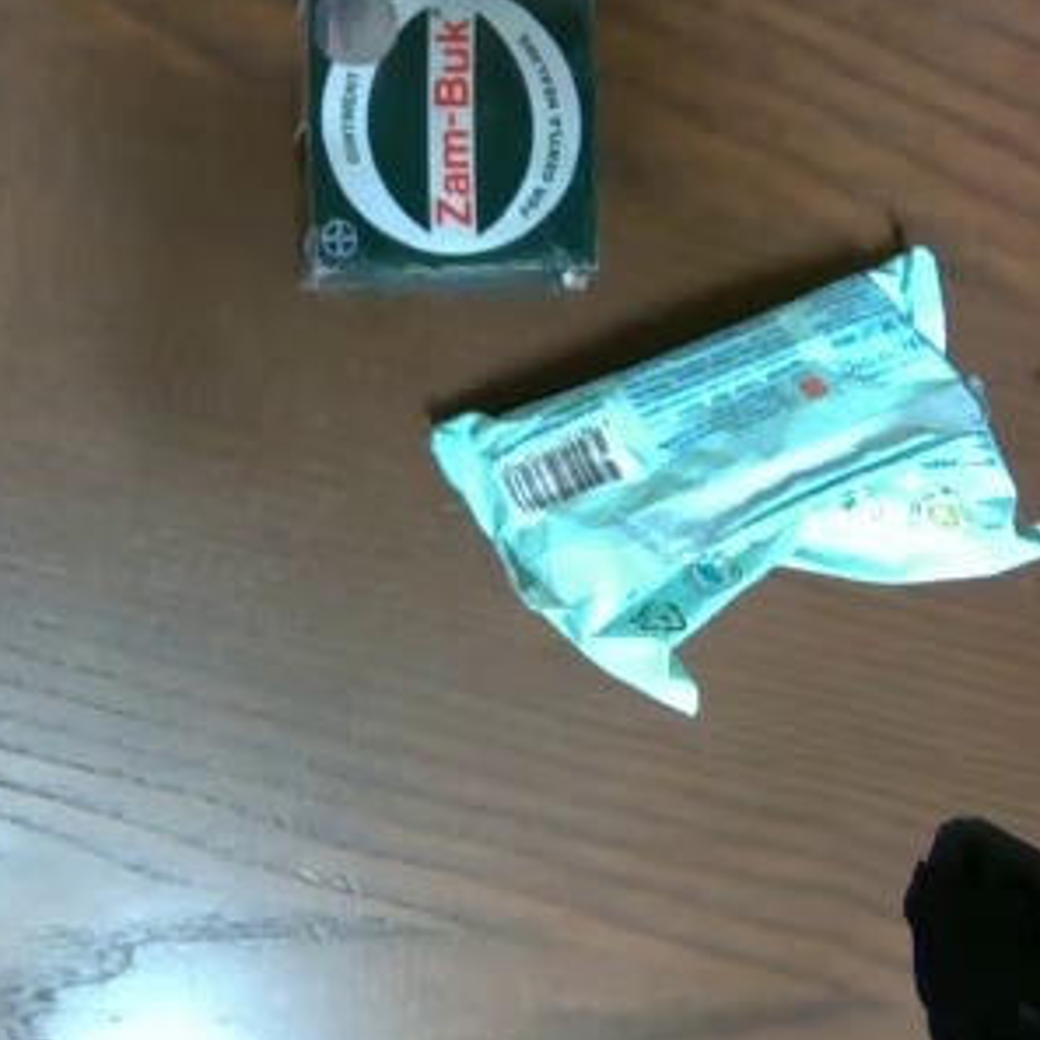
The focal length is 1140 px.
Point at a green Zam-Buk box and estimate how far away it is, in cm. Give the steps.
Pixel: (453, 61)
Opposite edges: (302, 131), (593, 131)
Size in pixels = 593 - 302 = 291 px
Real size ≈ 6.2 cm
Depth = focal length × real size / size in pixels = 1140 × 6.2 / 291 = 24.3 cm
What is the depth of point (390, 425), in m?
0.26
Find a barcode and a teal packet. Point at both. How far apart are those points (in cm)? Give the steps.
Barcode: pixel (569, 467), depth ≈ 24.4 cm
Teal packet: pixel (786, 446), depth ≈ 24.0 cm
Difference across the image ≈ 4.6 cm
Depth difference = 24.4 - 24.0 = 0.4 cm
Total distance = √(difference across the image² + depth difference²) = √(4.6² + 0.4²) = 4.6 cm
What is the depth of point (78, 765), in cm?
25.6
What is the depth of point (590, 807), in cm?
27.3
